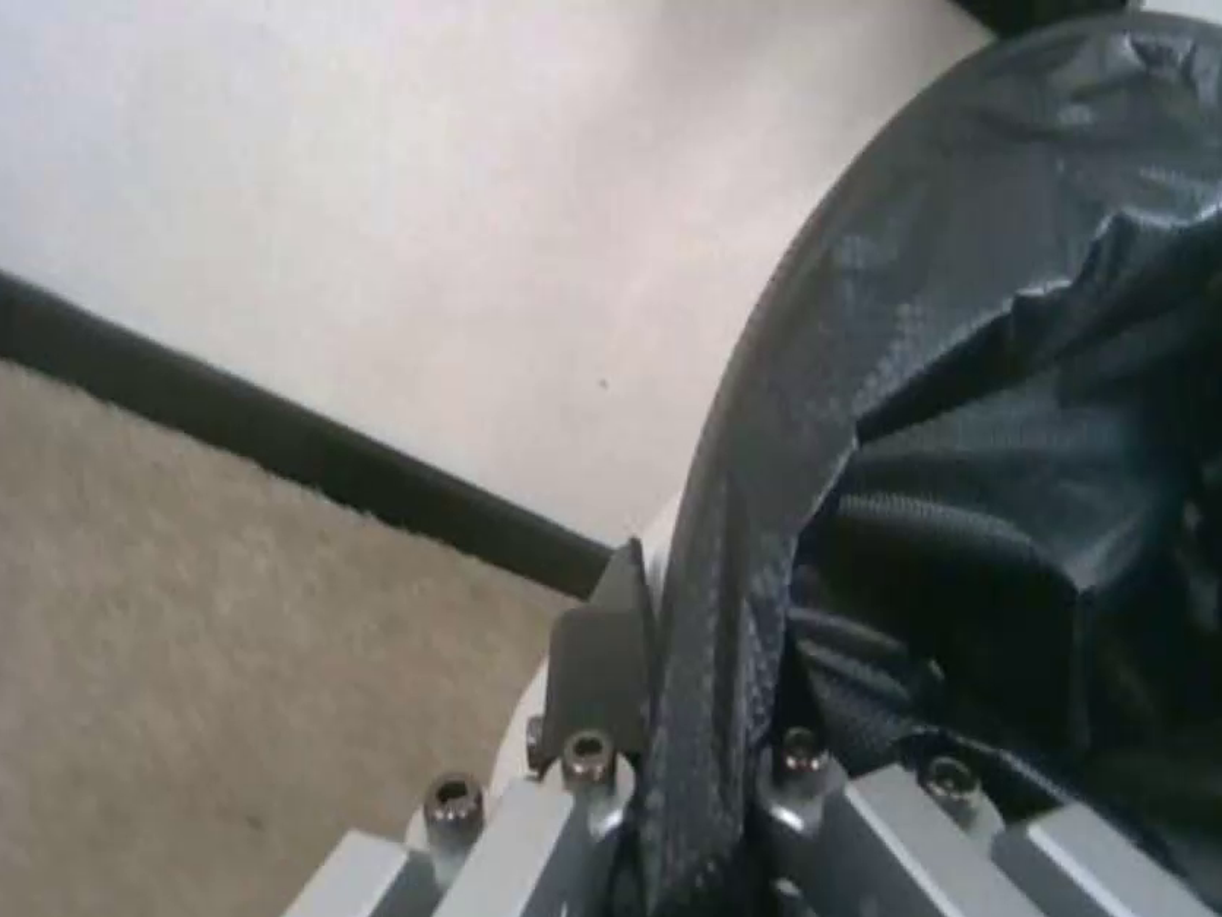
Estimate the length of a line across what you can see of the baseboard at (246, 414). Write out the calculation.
Real size ≈ 4.8 cm
Edge pixels: (230, 450), (258, 389)
Size in the image = √((258 − 230)² + (450 − 389)²) = 67 px
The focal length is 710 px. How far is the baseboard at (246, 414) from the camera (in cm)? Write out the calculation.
Depth = focal length × real size ÷ size in the image = 710 × 4.8 ÷ 67 = 50.9 cm
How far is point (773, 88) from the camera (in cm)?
38.7
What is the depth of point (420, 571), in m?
0.578
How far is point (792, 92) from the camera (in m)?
0.389
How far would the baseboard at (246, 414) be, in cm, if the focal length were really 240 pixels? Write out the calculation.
Depth = focal length × real size ÷ size in the image = 240 × 4.8 ÷ 67 = 17.2 cm
